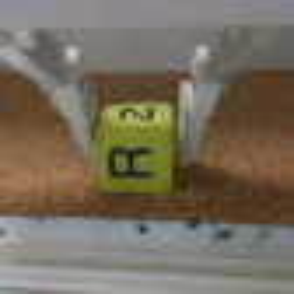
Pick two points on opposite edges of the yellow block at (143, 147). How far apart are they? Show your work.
Real size ≈ 3.5 cm
Opposite edges: (96, 147), (173, 147)
Size in pixels = 173 − 96 = 77 px
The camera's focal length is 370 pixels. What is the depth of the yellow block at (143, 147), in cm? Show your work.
Depth = focal length × real size ÷ size in pixels = 370 × 3.5 ÷ 77 = 16.8 cm
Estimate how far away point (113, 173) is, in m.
0.17
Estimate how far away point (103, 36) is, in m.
0.43
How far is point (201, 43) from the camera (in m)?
0.43
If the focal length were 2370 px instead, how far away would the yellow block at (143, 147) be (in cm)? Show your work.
Depth = focal length × real size ÷ size in pixels = 2370 × 3.5 ÷ 77 = 107.7 cm
